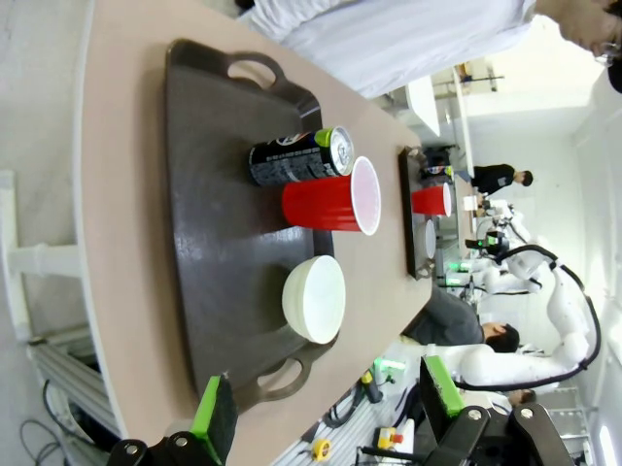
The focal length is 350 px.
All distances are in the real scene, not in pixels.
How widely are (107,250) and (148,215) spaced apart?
0.175ft

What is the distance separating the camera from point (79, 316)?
0.962m

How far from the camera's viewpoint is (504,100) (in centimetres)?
350.2

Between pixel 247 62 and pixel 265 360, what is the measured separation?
0.383 metres

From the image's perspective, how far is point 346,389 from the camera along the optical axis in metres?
0.603

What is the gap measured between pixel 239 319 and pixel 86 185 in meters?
0.225

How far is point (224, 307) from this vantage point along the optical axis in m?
0.378

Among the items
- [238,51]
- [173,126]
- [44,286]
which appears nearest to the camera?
[173,126]

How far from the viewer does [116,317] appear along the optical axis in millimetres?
270

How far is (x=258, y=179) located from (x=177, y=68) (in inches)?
6.21

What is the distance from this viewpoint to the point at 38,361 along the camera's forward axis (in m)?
0.756

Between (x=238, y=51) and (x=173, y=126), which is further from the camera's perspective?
(x=238, y=51)

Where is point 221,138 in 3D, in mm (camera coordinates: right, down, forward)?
(-93, -115, 379)

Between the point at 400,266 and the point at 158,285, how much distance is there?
2.198 feet

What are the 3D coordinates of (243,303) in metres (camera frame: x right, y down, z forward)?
(-0.069, 0.073, 0.401)

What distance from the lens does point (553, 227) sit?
3852 millimetres

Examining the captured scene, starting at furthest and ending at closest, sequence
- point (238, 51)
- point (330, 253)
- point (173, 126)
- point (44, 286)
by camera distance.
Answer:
point (44, 286), point (330, 253), point (238, 51), point (173, 126)

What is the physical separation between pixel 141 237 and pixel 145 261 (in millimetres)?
22

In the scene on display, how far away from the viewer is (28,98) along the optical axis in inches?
31.66

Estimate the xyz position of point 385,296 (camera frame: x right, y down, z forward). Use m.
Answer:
(0.183, 0.125, 0.763)

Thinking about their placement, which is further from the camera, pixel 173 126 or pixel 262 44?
pixel 262 44

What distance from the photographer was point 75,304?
95.7 centimetres

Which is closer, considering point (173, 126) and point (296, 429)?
point (173, 126)
